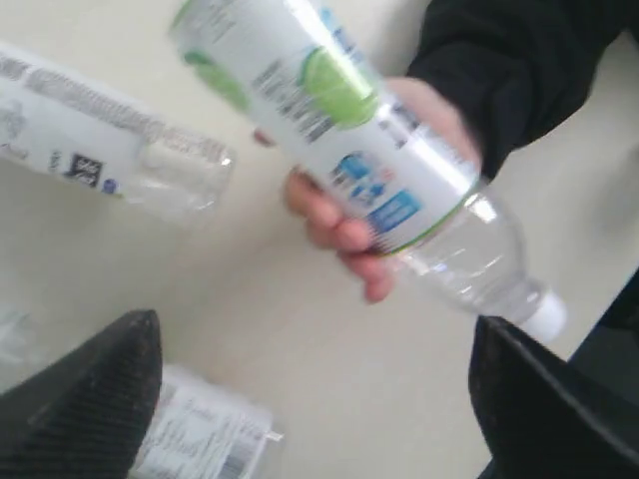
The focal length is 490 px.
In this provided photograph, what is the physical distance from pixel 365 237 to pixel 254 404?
149mm

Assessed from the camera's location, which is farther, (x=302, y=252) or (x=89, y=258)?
(x=302, y=252)

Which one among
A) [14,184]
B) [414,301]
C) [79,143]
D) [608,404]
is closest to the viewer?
[608,404]

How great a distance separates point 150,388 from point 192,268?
0.769ft

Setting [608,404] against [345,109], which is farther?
[345,109]

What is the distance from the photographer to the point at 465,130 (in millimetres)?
314

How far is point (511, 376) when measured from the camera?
9.9 cm

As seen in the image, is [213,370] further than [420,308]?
No

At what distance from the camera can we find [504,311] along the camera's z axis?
239mm

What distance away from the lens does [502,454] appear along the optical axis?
103 mm

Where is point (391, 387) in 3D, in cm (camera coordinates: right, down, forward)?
(5.8, 13.3, 38.5)

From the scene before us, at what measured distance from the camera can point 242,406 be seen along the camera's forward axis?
290mm

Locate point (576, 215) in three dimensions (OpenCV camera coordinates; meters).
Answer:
(0.252, -0.002, 0.484)

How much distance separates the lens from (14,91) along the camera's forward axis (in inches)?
10.19

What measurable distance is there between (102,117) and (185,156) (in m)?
0.048

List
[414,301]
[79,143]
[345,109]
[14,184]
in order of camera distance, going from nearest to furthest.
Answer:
[345,109] < [79,143] < [14,184] < [414,301]

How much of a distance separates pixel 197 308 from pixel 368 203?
0.181 metres

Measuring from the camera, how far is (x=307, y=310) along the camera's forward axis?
0.367 metres

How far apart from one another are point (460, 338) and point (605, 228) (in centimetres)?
20.7

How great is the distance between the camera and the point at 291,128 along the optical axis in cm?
19.7

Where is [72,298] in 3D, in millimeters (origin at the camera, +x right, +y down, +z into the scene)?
(-154, 51, 312)

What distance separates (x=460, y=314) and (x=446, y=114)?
189mm

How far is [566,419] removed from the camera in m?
0.080
